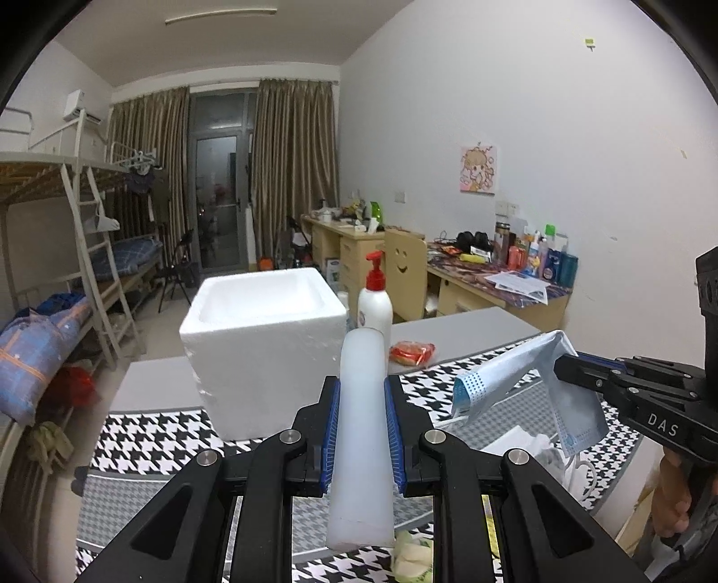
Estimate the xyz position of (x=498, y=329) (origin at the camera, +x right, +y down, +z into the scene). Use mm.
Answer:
(328, 41, 601)

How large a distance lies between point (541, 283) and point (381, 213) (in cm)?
189.0

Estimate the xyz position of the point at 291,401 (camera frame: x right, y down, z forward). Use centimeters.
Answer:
(-7.9, 10.1, 29.6)

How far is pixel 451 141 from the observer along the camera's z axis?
1.53 m

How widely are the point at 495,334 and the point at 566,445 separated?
1.520 ft

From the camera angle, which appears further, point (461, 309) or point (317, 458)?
point (461, 309)

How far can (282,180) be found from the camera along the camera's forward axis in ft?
10.65

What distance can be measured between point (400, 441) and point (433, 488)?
0.062 feet

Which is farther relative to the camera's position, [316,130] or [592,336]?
[316,130]

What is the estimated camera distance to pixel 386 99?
6.869ft

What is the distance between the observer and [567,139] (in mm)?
813

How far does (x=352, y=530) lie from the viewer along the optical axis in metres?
0.06

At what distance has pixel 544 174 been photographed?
100.4 centimetres

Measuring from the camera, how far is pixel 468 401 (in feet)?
0.46

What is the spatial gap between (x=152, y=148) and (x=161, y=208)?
2.940ft

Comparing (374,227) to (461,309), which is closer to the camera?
(461,309)

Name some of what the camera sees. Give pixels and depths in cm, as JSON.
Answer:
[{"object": "open white foam box", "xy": [265, 332], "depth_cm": 25.2}, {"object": "translucent white soft tube", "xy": [361, 431], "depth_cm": 9.4}, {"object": "mask", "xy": [507, 381], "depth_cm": 14.8}]

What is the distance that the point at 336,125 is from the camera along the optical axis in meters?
3.25
